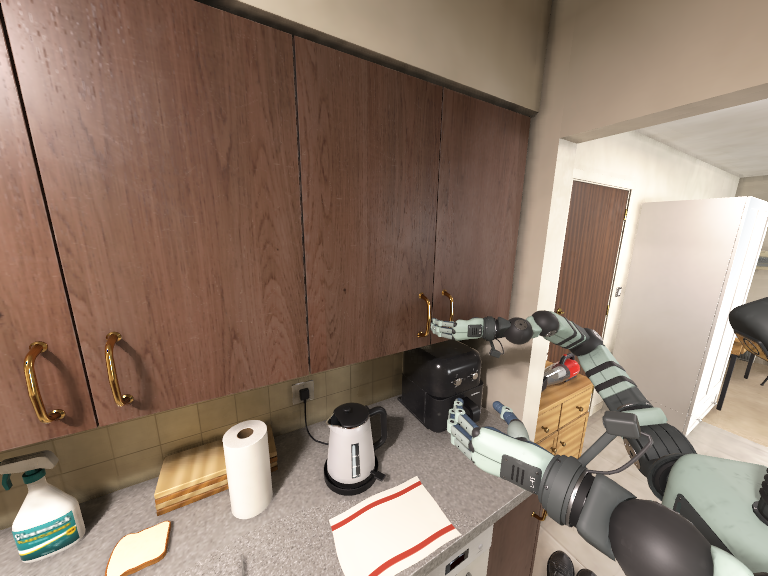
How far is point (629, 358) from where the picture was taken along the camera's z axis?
2.477 meters

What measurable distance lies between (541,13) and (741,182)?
5.169 m

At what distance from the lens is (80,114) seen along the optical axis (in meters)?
0.434

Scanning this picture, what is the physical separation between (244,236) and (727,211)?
3.045 metres

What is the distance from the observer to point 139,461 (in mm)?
859

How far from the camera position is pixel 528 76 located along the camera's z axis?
34.66 inches

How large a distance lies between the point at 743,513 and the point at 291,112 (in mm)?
1025

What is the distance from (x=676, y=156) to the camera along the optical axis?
2501 millimetres

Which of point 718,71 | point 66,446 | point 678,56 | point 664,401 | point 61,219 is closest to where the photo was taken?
point 61,219

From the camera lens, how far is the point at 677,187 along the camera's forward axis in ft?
8.696

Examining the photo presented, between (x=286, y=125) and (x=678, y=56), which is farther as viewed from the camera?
(x=678, y=56)

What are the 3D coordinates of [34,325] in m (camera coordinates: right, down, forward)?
(-0.576, 0.062, 0.452)

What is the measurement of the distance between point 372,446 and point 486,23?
1.297 metres

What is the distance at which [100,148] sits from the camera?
45.2 cm

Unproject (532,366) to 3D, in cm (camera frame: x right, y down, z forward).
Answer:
(57.9, 30.6, 106.9)

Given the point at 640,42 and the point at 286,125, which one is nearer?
the point at 286,125

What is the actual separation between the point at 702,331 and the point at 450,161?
104.18 inches

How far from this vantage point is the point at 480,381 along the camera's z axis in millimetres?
1163

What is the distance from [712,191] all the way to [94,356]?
17.372 ft

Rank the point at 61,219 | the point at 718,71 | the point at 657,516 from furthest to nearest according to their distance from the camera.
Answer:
the point at 718,71 > the point at 61,219 > the point at 657,516

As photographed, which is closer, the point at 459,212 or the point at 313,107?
the point at 313,107

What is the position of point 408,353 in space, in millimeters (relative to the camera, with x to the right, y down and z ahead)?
(105, 279, 1169)

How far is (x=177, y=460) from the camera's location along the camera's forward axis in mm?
866
